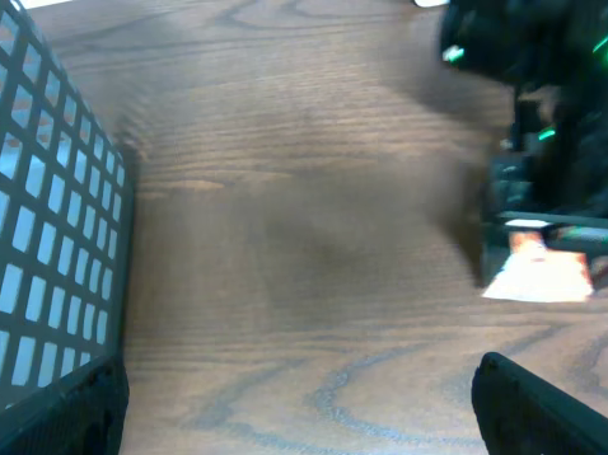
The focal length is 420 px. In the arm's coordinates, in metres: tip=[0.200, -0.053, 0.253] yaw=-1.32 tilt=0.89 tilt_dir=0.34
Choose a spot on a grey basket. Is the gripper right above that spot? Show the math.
Grey basket: pixel (12, 186)
Spot straight below the gripper: (330, 405)
Offset right in the picture ≈ -0.177 m
Offset up in the picture ≈ 0.110 m
Picture right, in the arm's axes = (cos(yaw), sin(yaw)) = (cos(-1.32), sin(-1.32)) = (0.248, -0.969)
Picture up, in the arm's axes = (-sin(yaw), cos(yaw)) = (0.969, 0.248)
Move = offset right · picture right + offset up · picture up = -0.177 · (0.248, -0.969) + 0.110 · (0.969, 0.248) = (0.063, 0.199) m
New position = tip + move = (0.200, -0.053) + (0.063, 0.199) = (0.263, 0.146) m
Distance to move = √(0.063² + 0.199²) = 0.209 m
Lined up (within 0.02 m)? 0.209 ≥ 0.02, so no
